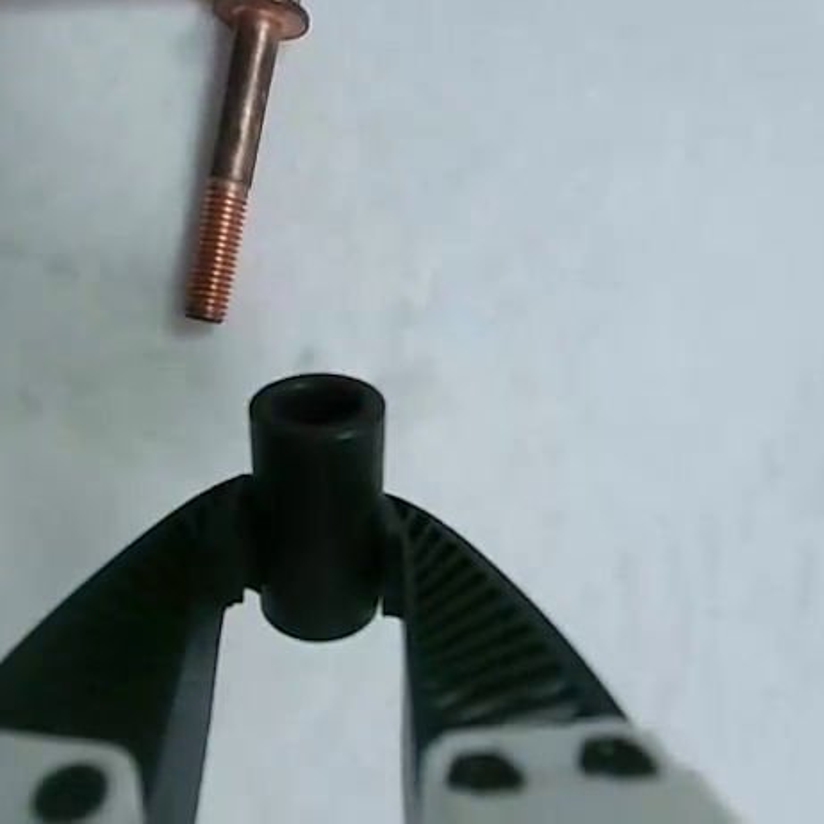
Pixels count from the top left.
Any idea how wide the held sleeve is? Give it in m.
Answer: 0.020 metres
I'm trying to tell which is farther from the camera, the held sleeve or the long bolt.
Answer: the long bolt
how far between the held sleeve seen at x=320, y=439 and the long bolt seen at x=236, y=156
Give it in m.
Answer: 0.083 metres
